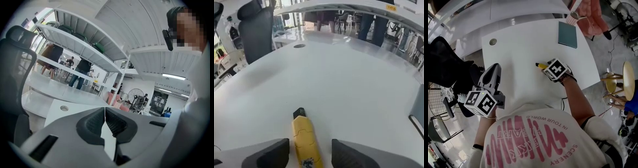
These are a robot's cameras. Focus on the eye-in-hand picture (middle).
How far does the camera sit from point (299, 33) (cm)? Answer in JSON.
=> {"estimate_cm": 140.3}
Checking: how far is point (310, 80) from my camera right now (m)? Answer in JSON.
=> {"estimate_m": 0.217}
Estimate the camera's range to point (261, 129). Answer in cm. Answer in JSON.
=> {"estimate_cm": 11.5}
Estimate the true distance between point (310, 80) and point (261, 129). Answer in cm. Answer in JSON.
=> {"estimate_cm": 16.0}
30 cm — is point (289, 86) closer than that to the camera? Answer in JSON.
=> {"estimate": true}
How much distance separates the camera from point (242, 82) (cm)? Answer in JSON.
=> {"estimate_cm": 21.3}
